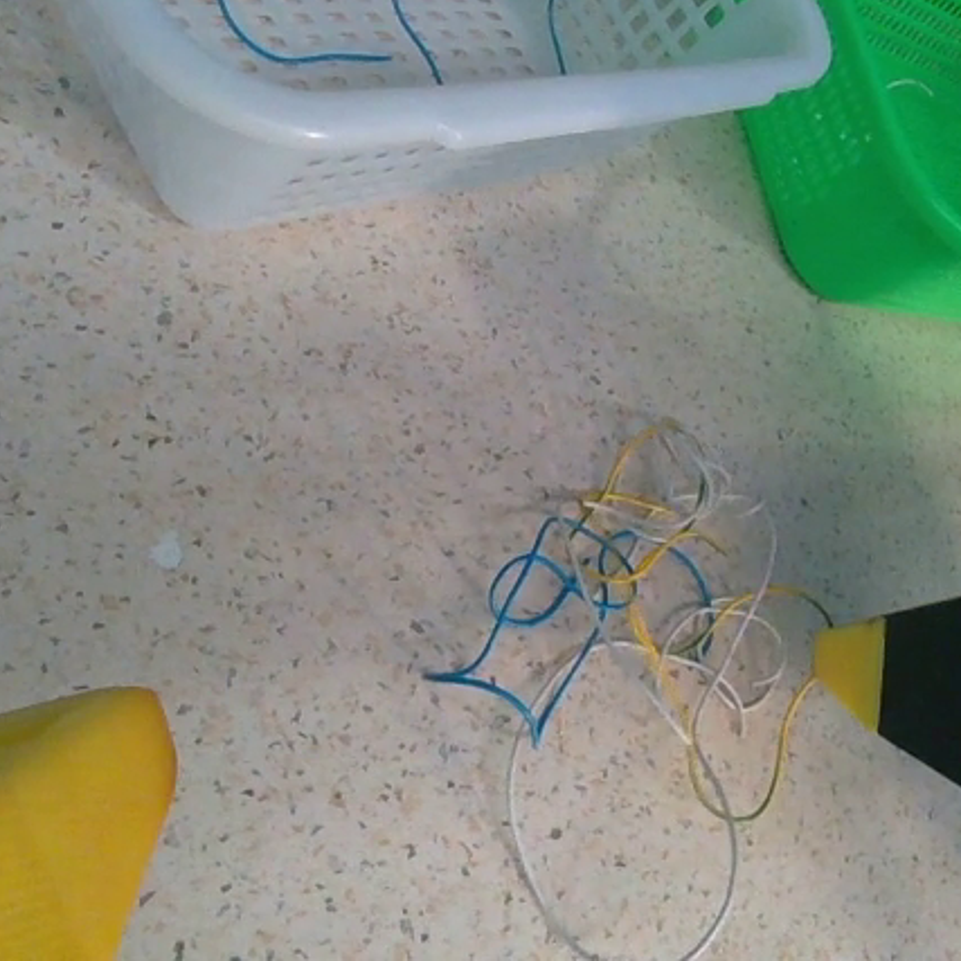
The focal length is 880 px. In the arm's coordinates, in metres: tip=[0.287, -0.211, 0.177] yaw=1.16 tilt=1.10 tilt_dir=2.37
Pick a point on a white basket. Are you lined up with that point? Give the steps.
White basket: pixel (687, 16)
Spot straight below the gripper: (218, 834)
Offset right in the image ≈ 0.102 m
Offset up in the image ≈ 0.303 m
Image right, in the arm's axes = (cos(yaw), sin(yaw)) = (cos(1.16), sin(1.16)) = (0.399, 0.917)
Image up, in the arm's axes = (-sin(yaw), cos(yaw)) = (-0.917, 0.399)
Move = offset right × image right + offset up × image up = 0.102 × (0.399, 0.917) + 0.303 × (-0.917, 0.399) = (-0.237, 0.214) m
Target = tip + move = (0.287, -0.211) + (-0.237, 0.214) = (0.050, 0.003) m
Distance to move = √((-0.237)² + 0.214²) = 0.319 m
Lined up (within 0.02 m)? 0.319 ≥ 0.02, so no
